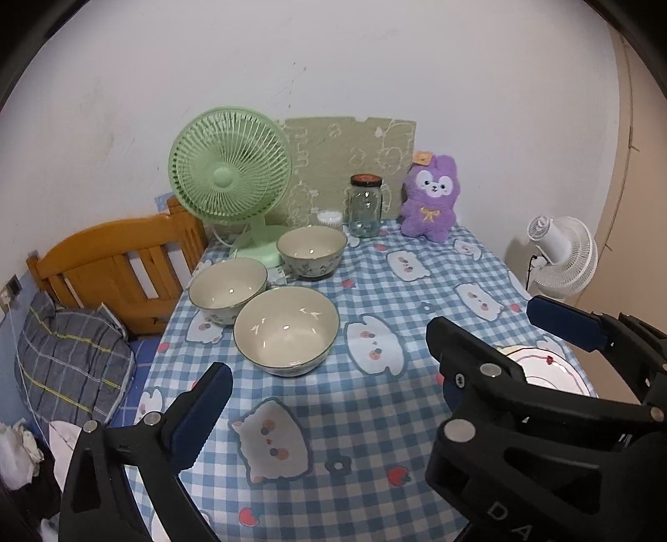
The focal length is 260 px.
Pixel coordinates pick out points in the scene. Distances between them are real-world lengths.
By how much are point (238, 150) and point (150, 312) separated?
0.711 meters

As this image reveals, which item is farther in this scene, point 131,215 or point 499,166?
point 499,166

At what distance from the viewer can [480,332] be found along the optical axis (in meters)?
0.363

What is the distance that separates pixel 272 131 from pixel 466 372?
396 millimetres

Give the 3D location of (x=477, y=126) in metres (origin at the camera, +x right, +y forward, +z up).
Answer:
(0.386, 0.513, 0.449)

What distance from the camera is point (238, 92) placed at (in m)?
0.414

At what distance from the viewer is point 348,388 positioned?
11.96 inches

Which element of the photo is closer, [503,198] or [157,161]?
[157,161]

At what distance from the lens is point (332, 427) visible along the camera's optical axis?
26.4cm

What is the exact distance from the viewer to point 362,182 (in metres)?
0.515

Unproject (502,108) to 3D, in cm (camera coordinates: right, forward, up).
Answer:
(47.1, 46.8, 51.8)

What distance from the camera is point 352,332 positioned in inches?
14.66

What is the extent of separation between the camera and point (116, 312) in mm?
699

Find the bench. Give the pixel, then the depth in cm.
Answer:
[375,417], 27.2 cm

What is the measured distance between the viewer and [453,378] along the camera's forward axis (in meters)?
0.078

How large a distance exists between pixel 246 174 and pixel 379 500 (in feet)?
1.517

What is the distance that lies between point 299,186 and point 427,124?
1.196 feet

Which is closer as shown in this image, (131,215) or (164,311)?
(131,215)
